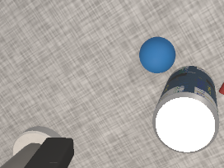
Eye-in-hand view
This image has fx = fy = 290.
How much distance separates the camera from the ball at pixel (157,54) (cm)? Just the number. 33.9
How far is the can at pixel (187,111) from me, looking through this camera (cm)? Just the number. 26.9
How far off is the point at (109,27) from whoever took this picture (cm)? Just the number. 39.6
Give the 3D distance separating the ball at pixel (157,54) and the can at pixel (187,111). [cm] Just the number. 9.5
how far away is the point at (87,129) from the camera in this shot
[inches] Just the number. 17.8
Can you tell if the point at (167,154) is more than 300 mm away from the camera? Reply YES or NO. YES
